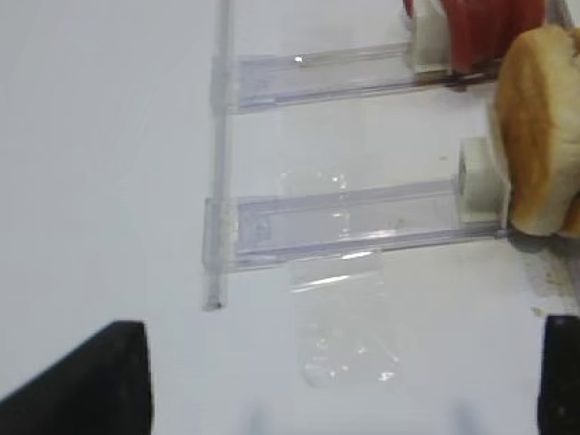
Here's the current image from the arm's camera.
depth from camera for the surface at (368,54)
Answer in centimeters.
I'd say 39.8cm.

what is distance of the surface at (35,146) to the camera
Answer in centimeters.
It's roughly 39.8cm from the lens.

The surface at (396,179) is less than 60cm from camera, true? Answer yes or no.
yes

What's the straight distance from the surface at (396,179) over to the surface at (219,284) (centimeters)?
Just about 10.4cm.

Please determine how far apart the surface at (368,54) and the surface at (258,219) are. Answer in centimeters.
It's about 12.7cm.

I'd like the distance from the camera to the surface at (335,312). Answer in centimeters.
It's roughly 31.2cm from the lens.

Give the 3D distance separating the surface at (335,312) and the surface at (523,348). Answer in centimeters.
The distance is about 8.5cm.

